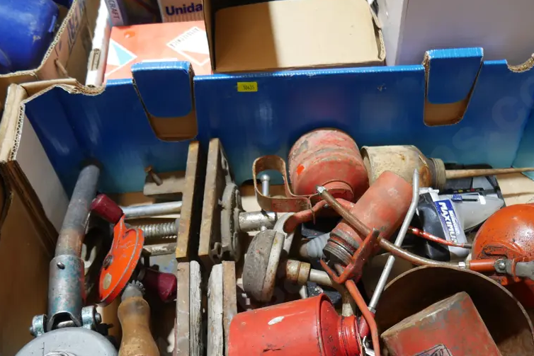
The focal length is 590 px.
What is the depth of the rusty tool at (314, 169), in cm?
67.9
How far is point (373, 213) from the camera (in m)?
0.586
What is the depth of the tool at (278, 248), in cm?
61.8
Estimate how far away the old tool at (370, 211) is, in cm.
61.0
